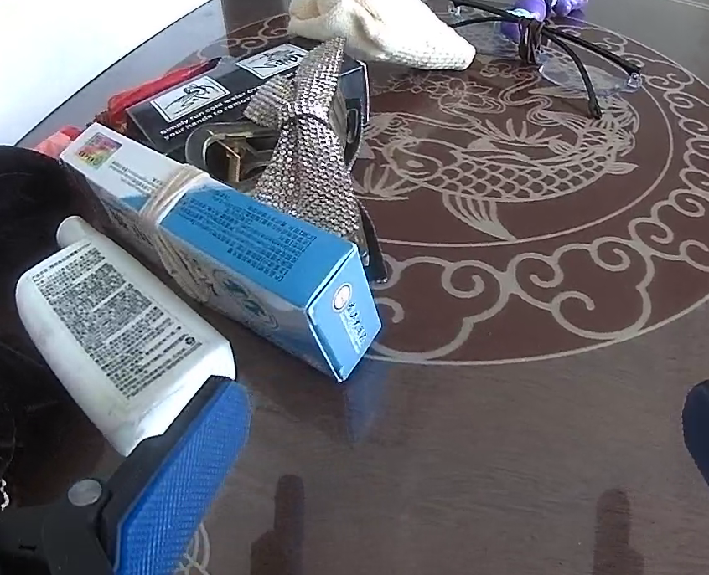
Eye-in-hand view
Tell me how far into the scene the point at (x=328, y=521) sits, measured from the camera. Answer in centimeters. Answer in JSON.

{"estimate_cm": 12.6}

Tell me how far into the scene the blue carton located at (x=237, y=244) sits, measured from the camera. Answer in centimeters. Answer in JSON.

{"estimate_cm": 13.2}

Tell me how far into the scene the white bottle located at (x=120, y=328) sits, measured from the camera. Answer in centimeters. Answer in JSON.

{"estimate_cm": 13.6}

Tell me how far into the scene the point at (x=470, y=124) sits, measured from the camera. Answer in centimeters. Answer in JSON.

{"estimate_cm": 23.6}

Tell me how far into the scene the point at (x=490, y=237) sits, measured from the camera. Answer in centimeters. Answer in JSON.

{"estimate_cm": 18.5}

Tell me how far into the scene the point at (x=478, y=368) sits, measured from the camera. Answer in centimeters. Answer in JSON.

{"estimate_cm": 15.1}

